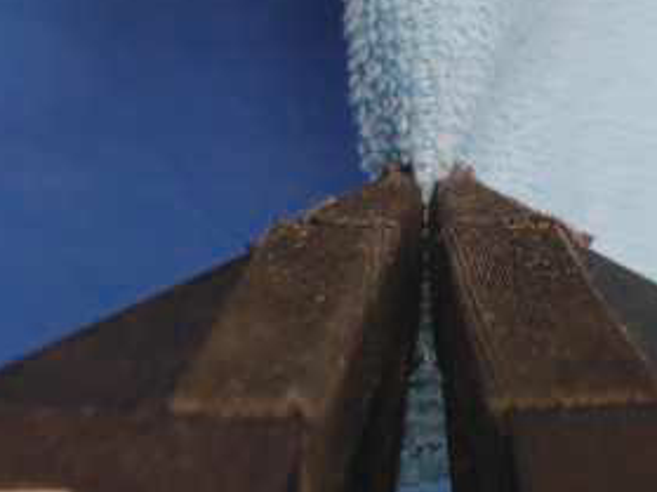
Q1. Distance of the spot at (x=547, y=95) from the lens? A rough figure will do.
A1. The depth is 9 inches.

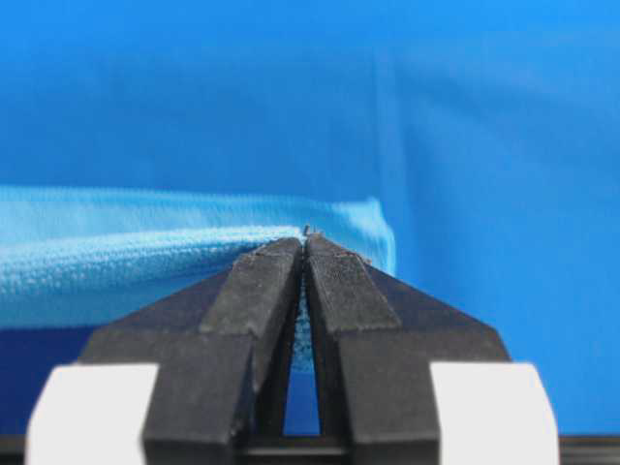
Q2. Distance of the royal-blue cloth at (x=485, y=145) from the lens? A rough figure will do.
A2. The depth is 9 inches.

